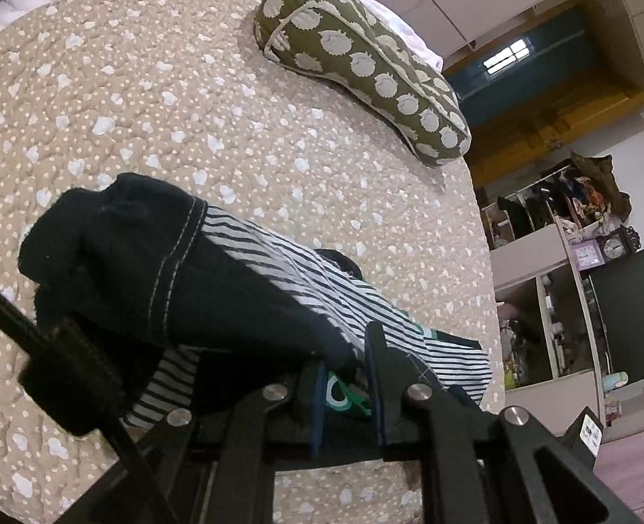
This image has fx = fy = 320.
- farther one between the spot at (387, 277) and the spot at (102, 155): the spot at (387, 277)
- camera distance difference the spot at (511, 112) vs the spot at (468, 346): 86.5 in
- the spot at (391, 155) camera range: 17.3 in
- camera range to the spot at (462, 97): 107.7 in
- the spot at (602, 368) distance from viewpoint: 43.6 in
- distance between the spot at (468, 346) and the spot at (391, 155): 11.3 in
